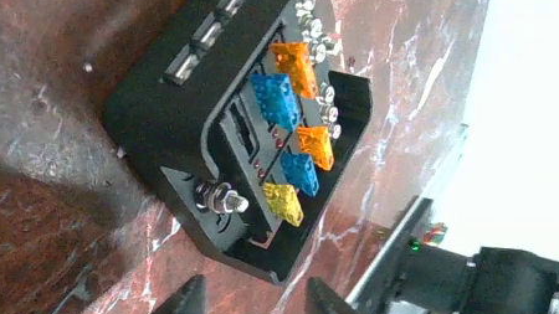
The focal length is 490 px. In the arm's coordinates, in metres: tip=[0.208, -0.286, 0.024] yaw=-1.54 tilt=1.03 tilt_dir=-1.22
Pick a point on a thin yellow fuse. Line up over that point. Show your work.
Thin yellow fuse: at (282, 196)
Spot straight below the gripper: (166, 251)
Offset right in the picture ≈ 0.024 m
Offset up in the picture ≈ 0.019 m
Picture right, in the arm's axes = (cos(yaw), sin(yaw)) = (cos(-1.54), sin(-1.54)) = (0.031, -1.000)
Picture up, in the arm's axes = (-sin(yaw), cos(yaw)) = (1.000, 0.031)
Move = offset right × picture right + offset up × picture up = 0.024 × (0.031, -1.000) + 0.019 × (1.000, 0.031) = (0.020, -0.023) m
New position = tip + move = (0.208, -0.286) + (0.020, -0.023) = (0.228, -0.309) m
Distance to move = √(0.020² + (-0.023)²) = 0.030 m
Lined up to begin with (within 0.02 m)? 0.030 ≥ 0.02, so no
